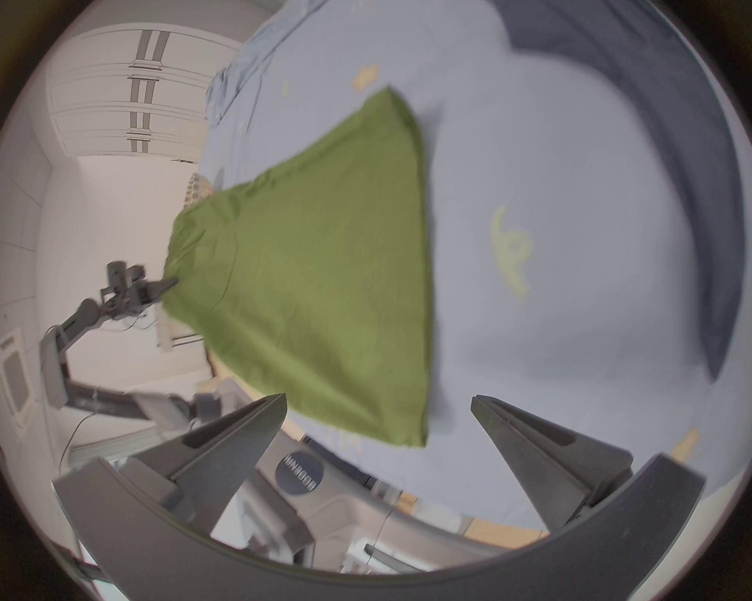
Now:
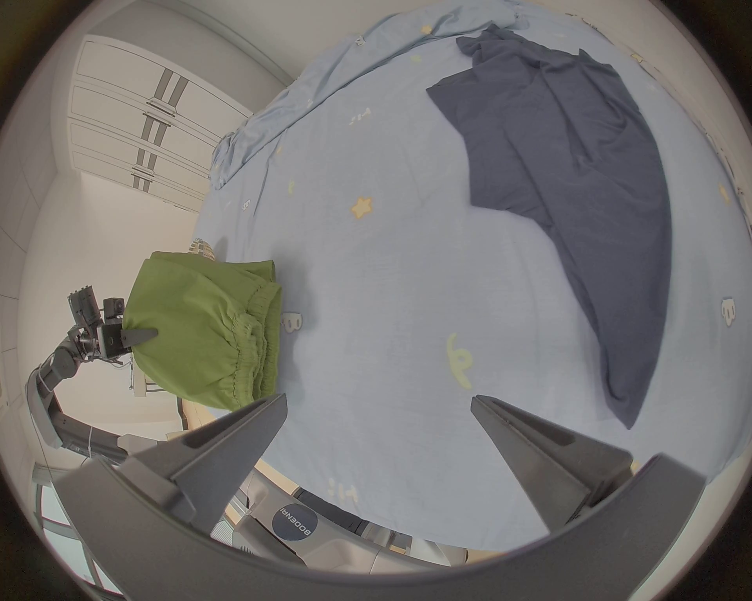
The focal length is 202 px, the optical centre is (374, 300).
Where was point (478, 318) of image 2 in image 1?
[539, 184]
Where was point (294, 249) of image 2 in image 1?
[287, 146]
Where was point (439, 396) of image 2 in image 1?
[479, 305]
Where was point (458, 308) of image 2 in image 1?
[507, 170]
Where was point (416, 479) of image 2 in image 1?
[436, 427]
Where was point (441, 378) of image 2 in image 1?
[483, 277]
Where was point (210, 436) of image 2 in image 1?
on the gripper
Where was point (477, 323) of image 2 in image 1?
[538, 191]
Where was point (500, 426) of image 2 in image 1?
on the gripper
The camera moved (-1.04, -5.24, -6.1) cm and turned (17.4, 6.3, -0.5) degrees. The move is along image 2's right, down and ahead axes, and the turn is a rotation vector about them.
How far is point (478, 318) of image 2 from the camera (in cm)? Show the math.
Match in image 1: (539, 184)
Lens distortion: too large to triangulate
Depth ≈ 17.3 cm
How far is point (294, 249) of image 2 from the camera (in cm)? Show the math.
Match in image 1: (287, 146)
Lens distortion: too large to triangulate
Depth ≈ 32.6 cm
